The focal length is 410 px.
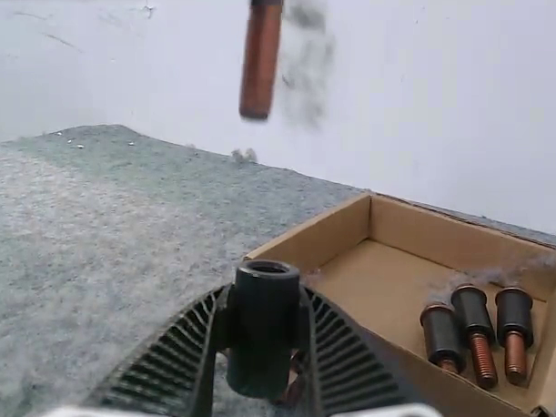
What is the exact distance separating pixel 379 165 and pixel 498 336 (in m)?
0.248

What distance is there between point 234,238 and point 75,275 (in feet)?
0.393

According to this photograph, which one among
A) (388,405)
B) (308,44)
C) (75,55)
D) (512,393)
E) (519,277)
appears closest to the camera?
(388,405)

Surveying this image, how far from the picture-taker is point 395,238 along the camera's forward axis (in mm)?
334

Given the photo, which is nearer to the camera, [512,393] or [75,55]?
[512,393]

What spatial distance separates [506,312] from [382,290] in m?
0.076

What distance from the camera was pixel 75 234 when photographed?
0.346 m

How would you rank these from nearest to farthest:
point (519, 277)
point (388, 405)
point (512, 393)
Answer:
1. point (388, 405)
2. point (512, 393)
3. point (519, 277)

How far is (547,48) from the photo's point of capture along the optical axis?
0.334 metres

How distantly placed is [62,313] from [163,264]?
0.074 m

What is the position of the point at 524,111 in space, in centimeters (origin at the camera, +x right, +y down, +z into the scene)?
(21.7, -8.5, 35.6)

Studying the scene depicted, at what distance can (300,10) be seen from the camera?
1.468 ft

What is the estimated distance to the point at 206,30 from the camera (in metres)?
0.528

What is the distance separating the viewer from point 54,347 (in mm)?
228

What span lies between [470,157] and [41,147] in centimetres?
53.2

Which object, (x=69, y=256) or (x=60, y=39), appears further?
(x=60, y=39)

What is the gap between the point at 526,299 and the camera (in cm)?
24.7

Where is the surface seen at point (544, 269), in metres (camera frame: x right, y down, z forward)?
(0.175, 0.040, 0.264)

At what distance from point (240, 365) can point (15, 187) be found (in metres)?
0.412

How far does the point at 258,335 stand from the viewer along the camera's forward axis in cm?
12.1

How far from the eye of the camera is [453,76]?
38.1cm

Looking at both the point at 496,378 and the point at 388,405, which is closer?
the point at 388,405

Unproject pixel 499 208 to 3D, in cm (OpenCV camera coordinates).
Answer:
(21.5, 0.0, 39.3)
